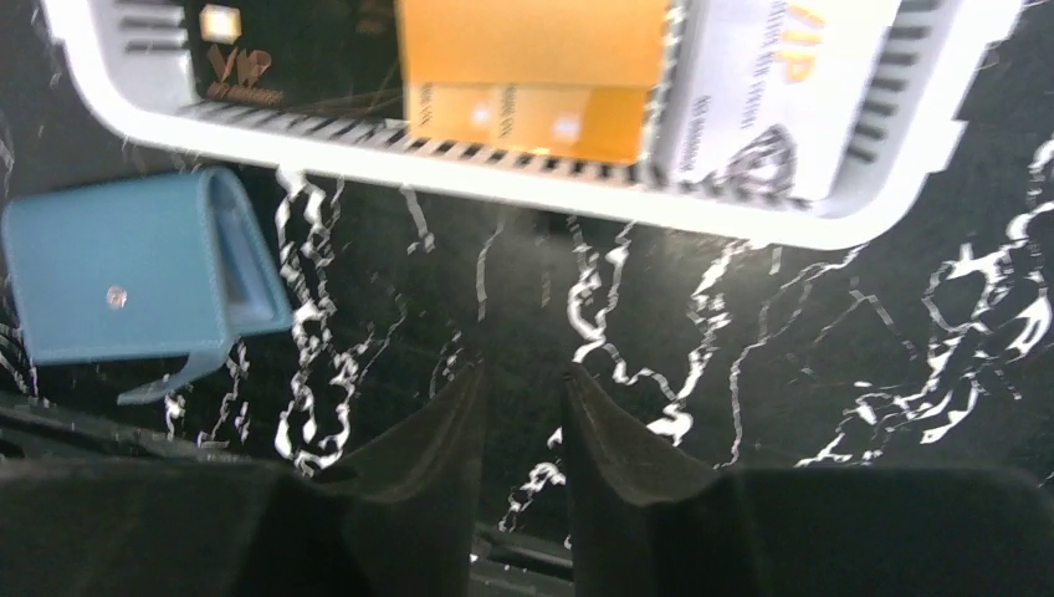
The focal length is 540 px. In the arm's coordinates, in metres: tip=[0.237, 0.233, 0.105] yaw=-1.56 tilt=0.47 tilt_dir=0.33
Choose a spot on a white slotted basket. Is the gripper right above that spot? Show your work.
White slotted basket: at (122, 36)
Spot straight below the gripper: (554, 261)
Gap right in the image ~ -0.144 m
Gap up in the image ~ 0.087 m
Image right, in the arm's axes = (cos(yaw), sin(yaw)) = (cos(-1.56), sin(-1.56)) = (0.011, -1.000)
Image up, in the arm's axes = (-sin(yaw), cos(yaw)) = (1.000, 0.011)
Move = gap right * image right + gap up * image up = -0.144 * (0.011, -1.000) + 0.087 * (1.000, 0.011) = (0.085, 0.145) m
Target = tip + move = (0.237, 0.233) + (0.085, 0.145) = (0.322, 0.378) m
Distance to move = sqrt(0.085**2 + 0.145**2) = 0.168 m
Lined up (within 0.02 m)? 0.168 >= 0.02, so no
